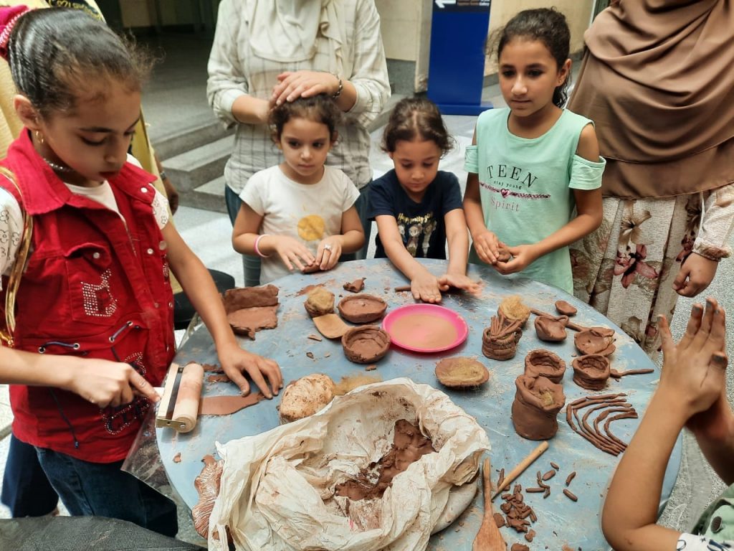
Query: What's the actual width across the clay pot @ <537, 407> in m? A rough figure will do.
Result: 0.1 metres
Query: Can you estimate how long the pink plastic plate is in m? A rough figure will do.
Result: close to 0.2 metres
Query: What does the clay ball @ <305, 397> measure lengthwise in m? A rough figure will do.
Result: I'd say 0.1 metres.
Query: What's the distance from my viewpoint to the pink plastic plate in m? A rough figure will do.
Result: Maybe 1.6 metres.
